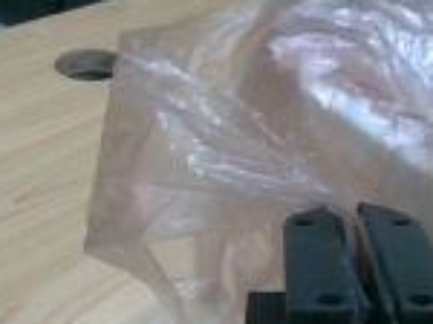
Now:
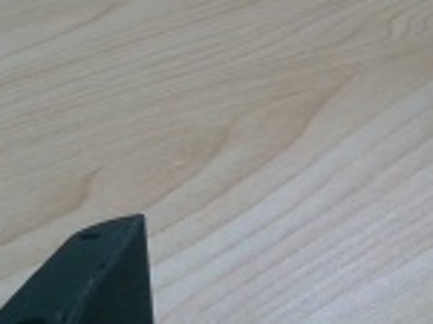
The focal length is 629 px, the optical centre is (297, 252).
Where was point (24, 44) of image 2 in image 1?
out of view
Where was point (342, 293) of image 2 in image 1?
out of view
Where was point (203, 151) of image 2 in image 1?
out of view
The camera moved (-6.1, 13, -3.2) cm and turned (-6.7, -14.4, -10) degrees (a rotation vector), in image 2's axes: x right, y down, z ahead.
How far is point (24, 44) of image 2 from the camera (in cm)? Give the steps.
In image 1: out of view, so can't triangulate
Depth by eye ~ 25.5 cm
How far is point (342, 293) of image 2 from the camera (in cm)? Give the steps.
In image 1: out of view, so can't triangulate
Depth by eye ~ 18.5 cm
